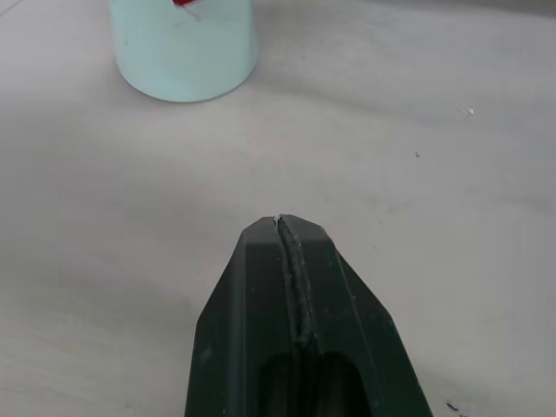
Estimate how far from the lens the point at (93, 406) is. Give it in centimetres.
12.3 centimetres

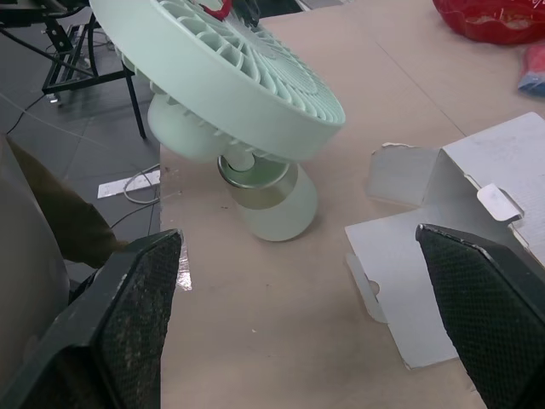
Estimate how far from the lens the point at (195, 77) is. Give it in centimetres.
13.5 centimetres

